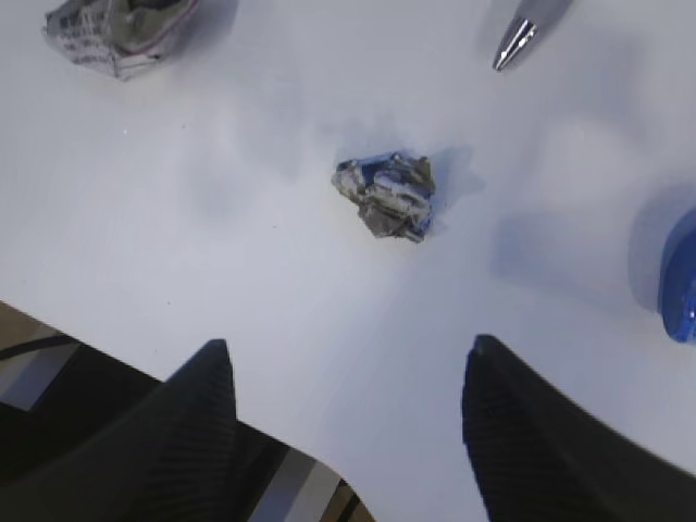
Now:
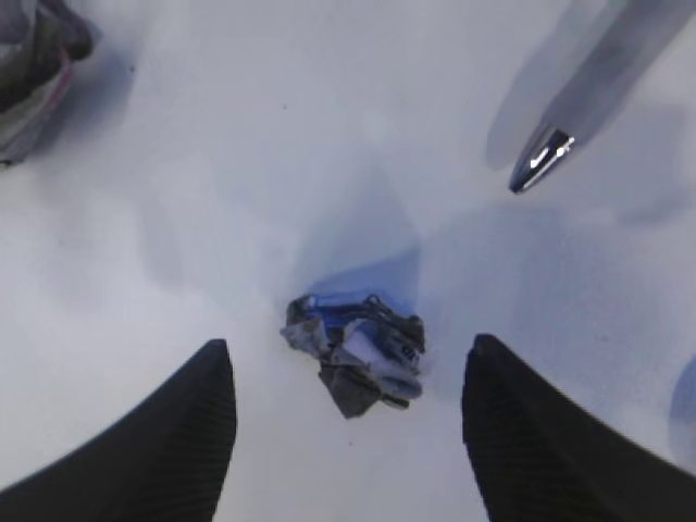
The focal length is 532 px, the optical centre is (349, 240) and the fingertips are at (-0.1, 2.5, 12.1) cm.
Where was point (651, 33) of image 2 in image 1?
out of view
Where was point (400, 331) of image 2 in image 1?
[414, 170]
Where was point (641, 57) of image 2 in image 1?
out of view
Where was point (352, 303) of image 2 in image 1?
[382, 160]
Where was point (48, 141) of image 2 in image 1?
[181, 48]
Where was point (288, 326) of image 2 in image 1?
[337, 172]
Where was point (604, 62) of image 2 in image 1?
out of view
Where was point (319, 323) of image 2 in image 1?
[357, 167]
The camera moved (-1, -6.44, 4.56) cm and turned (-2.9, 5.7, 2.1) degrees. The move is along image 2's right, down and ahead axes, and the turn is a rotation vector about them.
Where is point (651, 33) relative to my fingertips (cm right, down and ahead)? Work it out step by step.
Same point in image 1: out of view, so can't triangulate
Depth ≈ 10.5 cm
Right of the camera = (x - centre x) * depth / focal length = (651 - 349) * 10.5 / 532 = 6.0 cm
Down from the camera = (y - centre y) * depth / focal length = (33 - 240) * 10.5 / 532 = -4.1 cm
Offset = (right, down, depth) - fingertips = (6.0, -4.1, 10.5) - (-0.1, 2.5, 12.1) = (6.1, -6.6, -1.6) cm
Between the fingers? no
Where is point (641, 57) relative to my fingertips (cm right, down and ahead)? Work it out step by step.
Same point in image 1: out of view, so can't triangulate
Depth ≈ 10.7 cm
Right of the camera = (x - centre x) * depth / focal length = (641 - 349) * 10.7 / 532 = 5.9 cm
Down from the camera = (y - centre y) * depth / focal length = (57 - 240) * 10.7 / 532 = -3.7 cm
Offset = (right, down, depth) - fingertips = (5.9, -3.7, 10.7) - (-0.1, 2.5, 12.1) = (6.0, -6.2, -1.4) cm
Between the fingers? no
